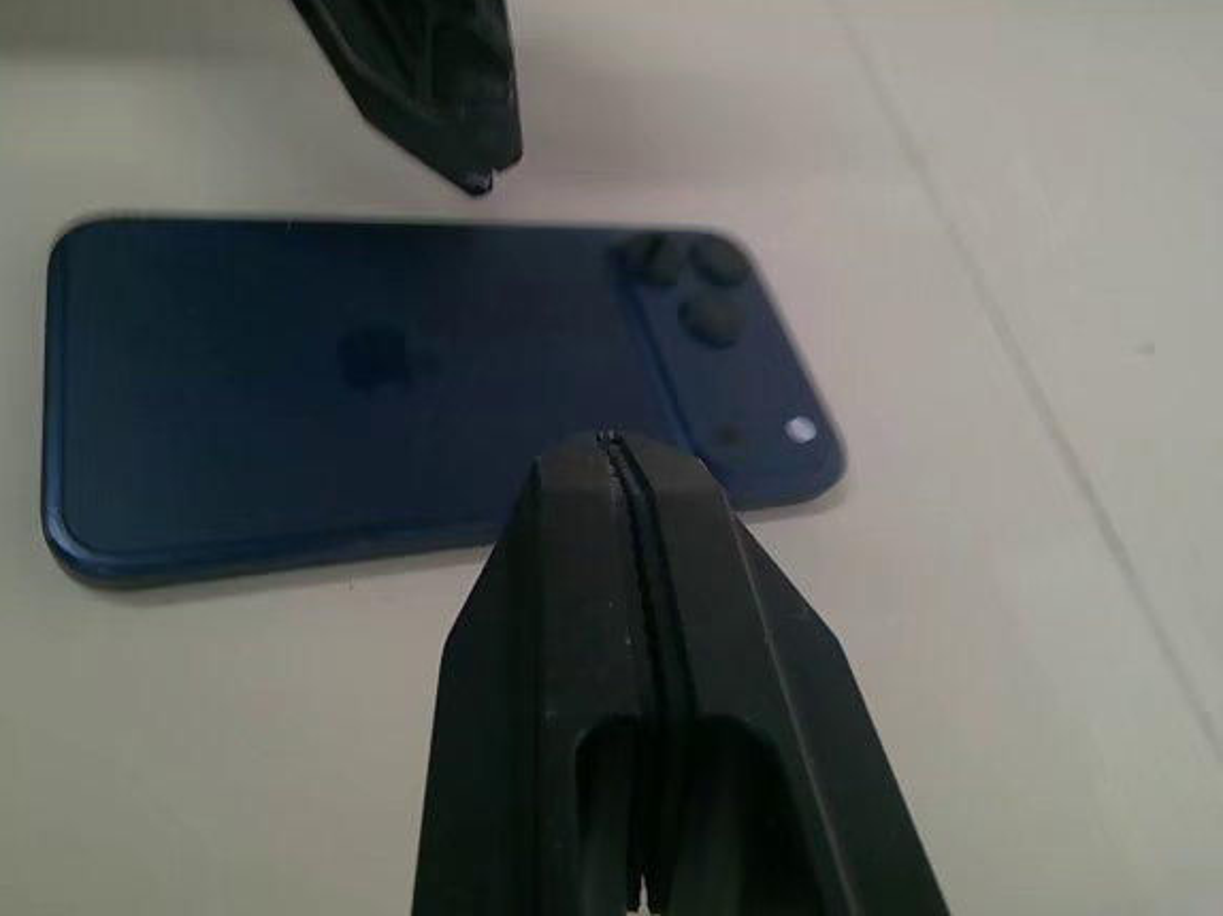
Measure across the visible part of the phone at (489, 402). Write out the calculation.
Actual size ≈ 16.3 cm
Opposite edges: (45, 402), (819, 402)
Size in pixels = 819 − 45 = 774 px
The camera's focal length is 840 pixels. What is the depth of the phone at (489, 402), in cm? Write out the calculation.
Distance = focal length × actual size / size in pixels = 840 × 16.3 / 774 = 17.7 cm
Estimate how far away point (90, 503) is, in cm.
13.8
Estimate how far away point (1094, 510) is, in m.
0.222
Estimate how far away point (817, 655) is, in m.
0.065
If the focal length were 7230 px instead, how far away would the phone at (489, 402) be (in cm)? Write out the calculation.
Distance = focal length × actual size / size in pixels = 7230 × 16.3 / 774 = 152.3 cm
